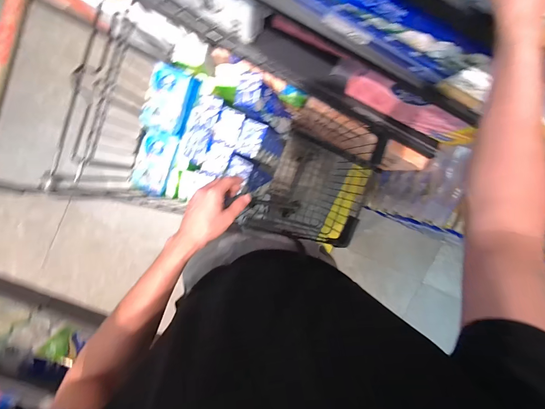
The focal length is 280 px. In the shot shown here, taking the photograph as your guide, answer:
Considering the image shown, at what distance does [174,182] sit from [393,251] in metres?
1.164

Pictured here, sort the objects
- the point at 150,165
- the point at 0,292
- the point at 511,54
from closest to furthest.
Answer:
the point at 511,54
the point at 150,165
the point at 0,292

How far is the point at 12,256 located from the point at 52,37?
39.88 inches

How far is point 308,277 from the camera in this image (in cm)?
44.0

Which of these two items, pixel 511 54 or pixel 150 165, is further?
pixel 150 165

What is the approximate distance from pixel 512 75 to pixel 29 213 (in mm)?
1687

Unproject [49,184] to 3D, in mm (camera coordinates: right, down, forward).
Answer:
(-409, -36, 508)

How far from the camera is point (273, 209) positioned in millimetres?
1287

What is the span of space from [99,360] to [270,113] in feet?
1.998

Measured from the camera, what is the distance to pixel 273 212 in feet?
4.180

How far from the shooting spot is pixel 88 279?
4.305 feet

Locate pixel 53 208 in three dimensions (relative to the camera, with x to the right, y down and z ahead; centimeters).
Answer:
(-101.6, 1.8, 128.1)

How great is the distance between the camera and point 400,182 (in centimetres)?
108.0

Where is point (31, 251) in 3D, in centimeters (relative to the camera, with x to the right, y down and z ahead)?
(-112.0, 22.1, 128.8)

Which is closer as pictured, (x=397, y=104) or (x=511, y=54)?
(x=511, y=54)

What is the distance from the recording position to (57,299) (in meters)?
1.297

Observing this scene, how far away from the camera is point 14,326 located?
109.1cm

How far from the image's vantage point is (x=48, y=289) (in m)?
1.284

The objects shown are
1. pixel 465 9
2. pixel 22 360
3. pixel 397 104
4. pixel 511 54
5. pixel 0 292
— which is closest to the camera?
pixel 511 54

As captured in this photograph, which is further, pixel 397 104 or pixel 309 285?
pixel 397 104

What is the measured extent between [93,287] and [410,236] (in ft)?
5.069

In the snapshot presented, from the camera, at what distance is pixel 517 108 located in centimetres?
29.6

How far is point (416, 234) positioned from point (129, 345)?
133.6 cm
